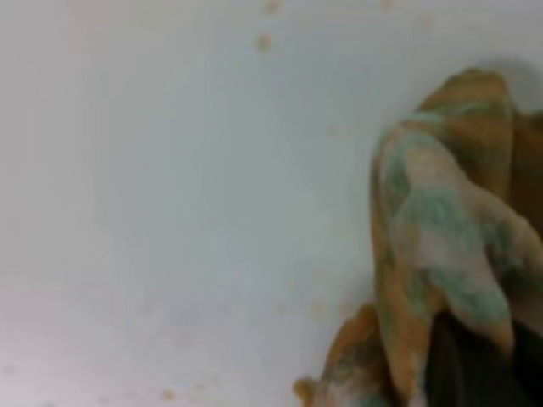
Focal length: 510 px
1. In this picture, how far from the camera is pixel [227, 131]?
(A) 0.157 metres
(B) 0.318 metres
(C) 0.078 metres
A
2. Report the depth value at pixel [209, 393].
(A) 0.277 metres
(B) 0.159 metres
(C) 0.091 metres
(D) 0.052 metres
B
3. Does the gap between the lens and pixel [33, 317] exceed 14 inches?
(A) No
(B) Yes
A
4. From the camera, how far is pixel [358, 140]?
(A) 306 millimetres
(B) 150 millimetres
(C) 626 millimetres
B
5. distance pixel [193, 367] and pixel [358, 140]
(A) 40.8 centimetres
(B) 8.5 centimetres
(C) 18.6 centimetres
B
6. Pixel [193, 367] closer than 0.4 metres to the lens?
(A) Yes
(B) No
A
